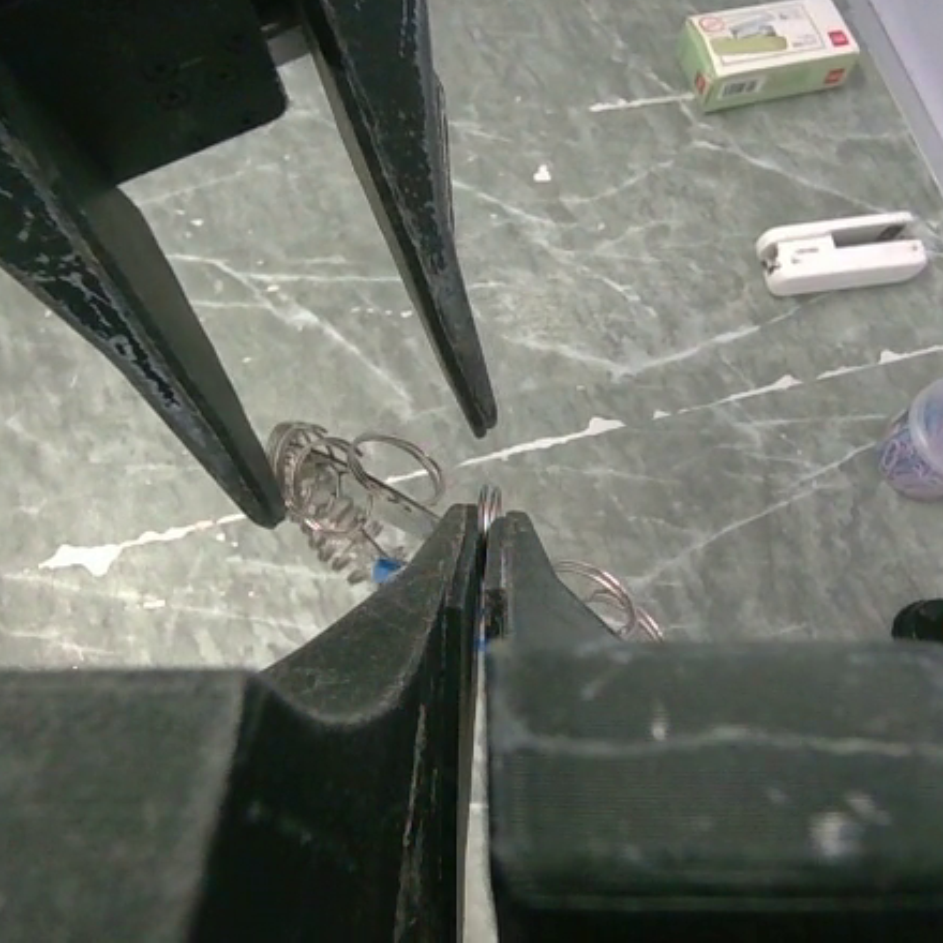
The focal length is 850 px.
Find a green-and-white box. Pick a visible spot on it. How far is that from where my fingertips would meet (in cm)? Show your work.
Where the fingertips would meet: at (506, 518), depth ≈ 14.9 cm
Green-and-white box: at (791, 48), depth ≈ 56.7 cm
Forward = object depth − fingertip depth = 56.7 − 14.9 = 41.8 cm
Right of the fingertips ≈ 18.5 cm
Down from the fingertips ≈ -27.1 cm
Total distance = √(forward² + right² + down²) = √(41.8² + 18.5² + (-27.1)²) = 53.1 cm
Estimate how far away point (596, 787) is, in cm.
3.1
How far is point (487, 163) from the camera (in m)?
0.558
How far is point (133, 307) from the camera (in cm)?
12.9
